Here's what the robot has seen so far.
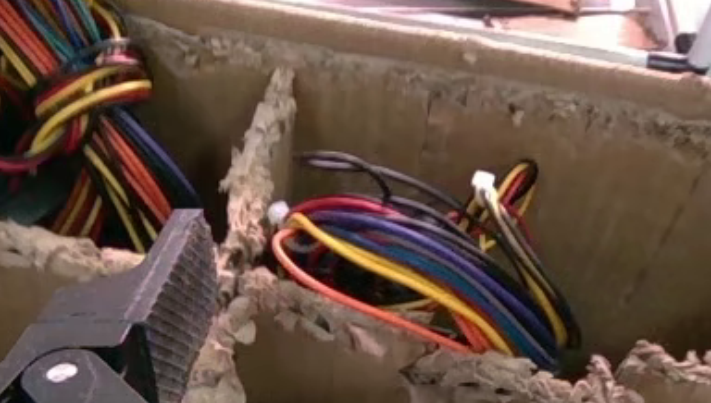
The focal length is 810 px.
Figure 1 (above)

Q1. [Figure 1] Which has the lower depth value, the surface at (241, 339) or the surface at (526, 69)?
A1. the surface at (241, 339)

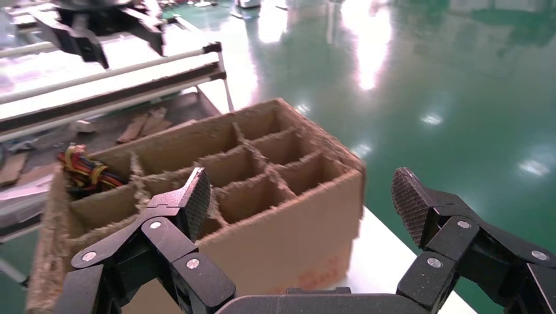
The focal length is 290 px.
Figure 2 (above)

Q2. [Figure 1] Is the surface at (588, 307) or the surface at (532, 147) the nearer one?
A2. the surface at (532, 147)

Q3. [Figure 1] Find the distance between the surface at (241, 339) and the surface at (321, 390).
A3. 3.1 cm

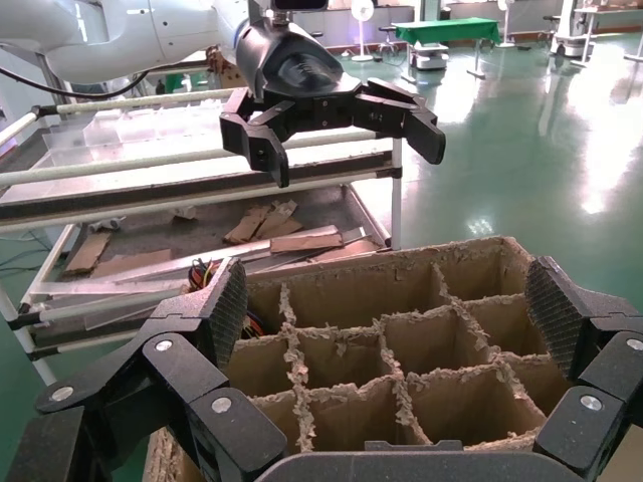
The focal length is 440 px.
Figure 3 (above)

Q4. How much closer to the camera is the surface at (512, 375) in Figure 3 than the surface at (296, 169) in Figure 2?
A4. 6.9 cm

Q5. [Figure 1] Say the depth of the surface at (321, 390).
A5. 20.3 cm

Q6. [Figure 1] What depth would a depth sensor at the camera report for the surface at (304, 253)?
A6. 20.4 cm

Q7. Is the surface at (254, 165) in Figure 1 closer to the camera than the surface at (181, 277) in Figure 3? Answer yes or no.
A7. yes

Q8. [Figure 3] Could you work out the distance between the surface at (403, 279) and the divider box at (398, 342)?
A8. 9.0 cm

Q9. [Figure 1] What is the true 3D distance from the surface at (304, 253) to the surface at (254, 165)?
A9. 2.8 cm

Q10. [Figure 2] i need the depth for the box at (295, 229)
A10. 37.8 cm

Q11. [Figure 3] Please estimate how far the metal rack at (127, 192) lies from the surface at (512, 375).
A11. 99.6 cm

